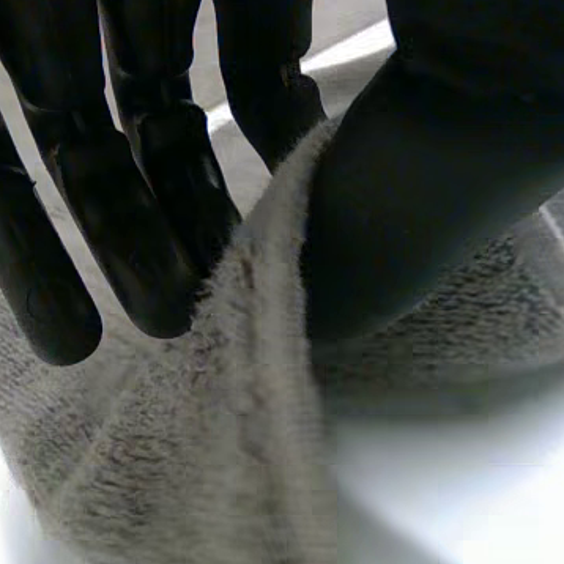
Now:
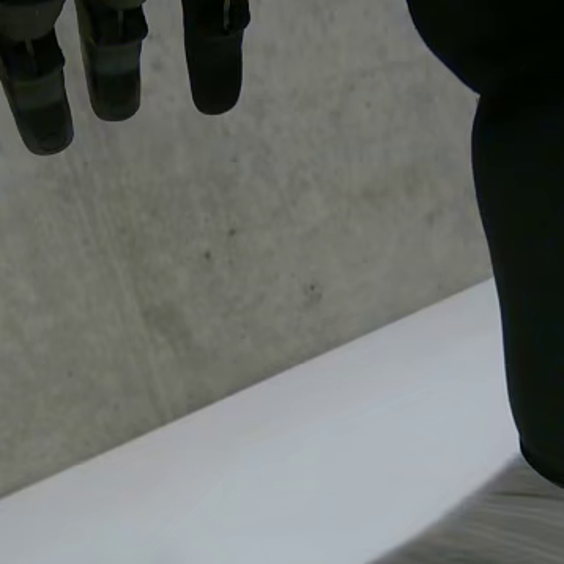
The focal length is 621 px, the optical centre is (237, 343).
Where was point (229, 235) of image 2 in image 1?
out of view
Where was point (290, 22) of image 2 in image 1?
out of view
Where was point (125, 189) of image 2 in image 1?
out of view
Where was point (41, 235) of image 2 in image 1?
out of view
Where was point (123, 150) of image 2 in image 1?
out of view
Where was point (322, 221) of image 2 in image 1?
out of view
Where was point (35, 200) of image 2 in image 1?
out of view
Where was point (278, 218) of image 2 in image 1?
out of view
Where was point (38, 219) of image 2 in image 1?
out of view
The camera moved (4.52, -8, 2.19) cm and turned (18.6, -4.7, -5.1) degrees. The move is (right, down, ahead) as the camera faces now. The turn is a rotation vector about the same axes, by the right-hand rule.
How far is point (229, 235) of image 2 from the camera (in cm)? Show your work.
In image 1: out of view, so can't triangulate
Estimated depth ≈ 67.5 cm
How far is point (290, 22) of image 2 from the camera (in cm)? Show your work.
In image 1: out of view, so can't triangulate
Estimated depth ≈ 69.4 cm
